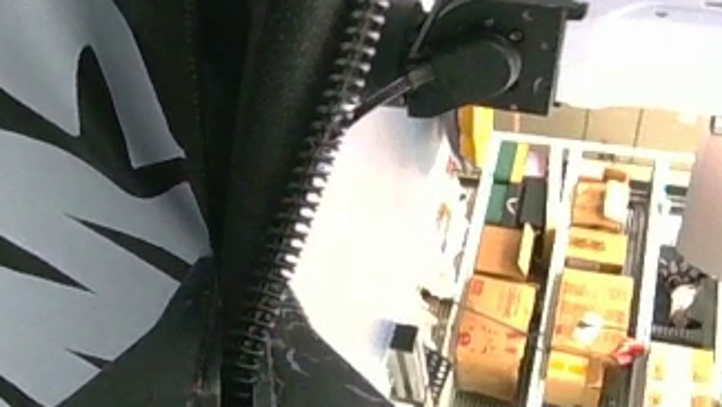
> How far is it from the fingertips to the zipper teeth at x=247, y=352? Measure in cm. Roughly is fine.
5cm
